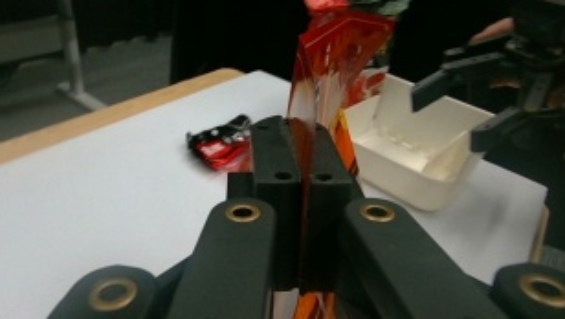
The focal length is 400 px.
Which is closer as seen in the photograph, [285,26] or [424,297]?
[424,297]

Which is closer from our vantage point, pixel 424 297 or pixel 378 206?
pixel 424 297

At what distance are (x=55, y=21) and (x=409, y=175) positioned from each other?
70.32 inches

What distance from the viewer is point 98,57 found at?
231.3cm

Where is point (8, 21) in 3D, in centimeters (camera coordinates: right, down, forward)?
(-131.8, -66.5, 183.7)

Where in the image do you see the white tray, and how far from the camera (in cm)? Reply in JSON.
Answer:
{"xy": [422, 142], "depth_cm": 57.9}

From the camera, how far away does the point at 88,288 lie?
0.186 feet

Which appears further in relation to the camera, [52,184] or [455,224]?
[455,224]

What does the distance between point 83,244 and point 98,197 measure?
0.069 m

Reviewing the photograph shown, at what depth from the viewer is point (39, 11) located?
193.6 cm

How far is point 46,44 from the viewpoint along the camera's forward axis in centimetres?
170.0

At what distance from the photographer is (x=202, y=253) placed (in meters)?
0.065

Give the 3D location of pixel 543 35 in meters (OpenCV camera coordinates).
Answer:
(0.210, -0.099, 0.332)

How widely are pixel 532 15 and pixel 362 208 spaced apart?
33.6cm

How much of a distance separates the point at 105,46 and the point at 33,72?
51.8 cm

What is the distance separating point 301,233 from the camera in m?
0.088

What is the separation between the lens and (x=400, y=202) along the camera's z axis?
48.6 cm

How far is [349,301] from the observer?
0.264 ft
